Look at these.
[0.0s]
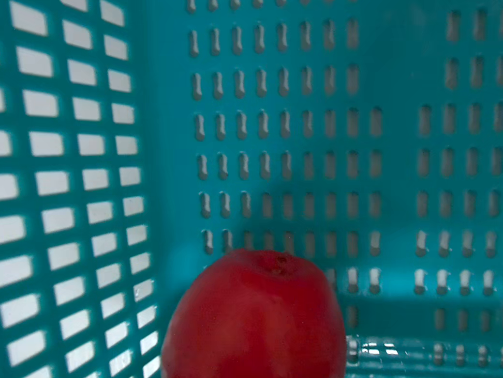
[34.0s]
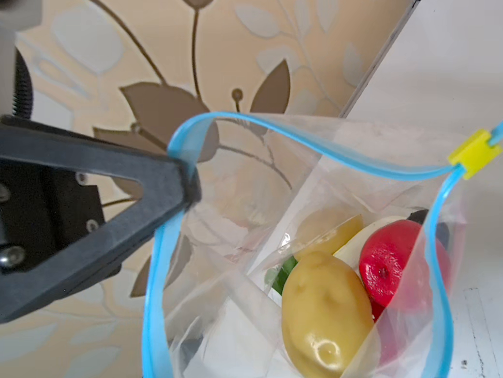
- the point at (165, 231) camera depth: 12.9 cm.
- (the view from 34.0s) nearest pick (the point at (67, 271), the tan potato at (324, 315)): The point at (67, 271).
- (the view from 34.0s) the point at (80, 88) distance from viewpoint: 42.0 cm.
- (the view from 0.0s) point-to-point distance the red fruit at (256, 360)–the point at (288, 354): 0.9 cm.
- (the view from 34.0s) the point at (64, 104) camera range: 41.9 cm.
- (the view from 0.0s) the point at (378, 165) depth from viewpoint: 12.4 cm.
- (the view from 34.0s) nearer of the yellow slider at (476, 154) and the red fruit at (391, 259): The yellow slider.
